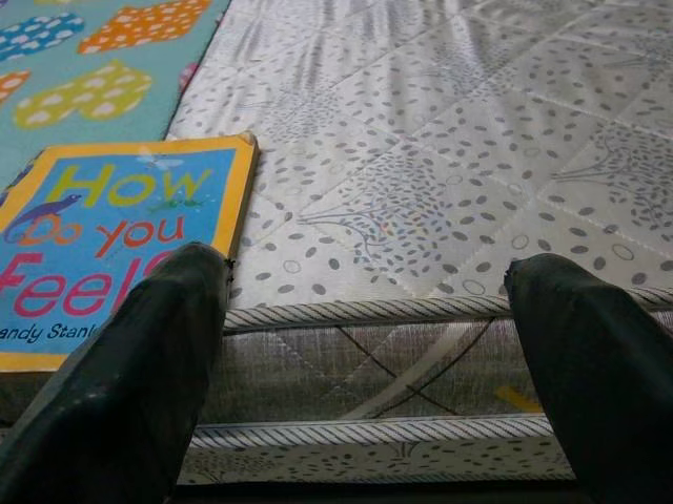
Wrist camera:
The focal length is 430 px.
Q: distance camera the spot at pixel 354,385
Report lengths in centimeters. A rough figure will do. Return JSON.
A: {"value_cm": 21}
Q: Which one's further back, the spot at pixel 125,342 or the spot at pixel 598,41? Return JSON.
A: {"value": "spot at pixel 598,41"}
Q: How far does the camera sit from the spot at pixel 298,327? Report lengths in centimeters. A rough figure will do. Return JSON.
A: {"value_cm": 21}
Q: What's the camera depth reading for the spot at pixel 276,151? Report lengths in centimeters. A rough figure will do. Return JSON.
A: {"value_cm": 31}
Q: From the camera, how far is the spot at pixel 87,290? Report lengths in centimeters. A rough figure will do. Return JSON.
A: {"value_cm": 22}
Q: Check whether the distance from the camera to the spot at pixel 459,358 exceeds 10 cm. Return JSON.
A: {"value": true}
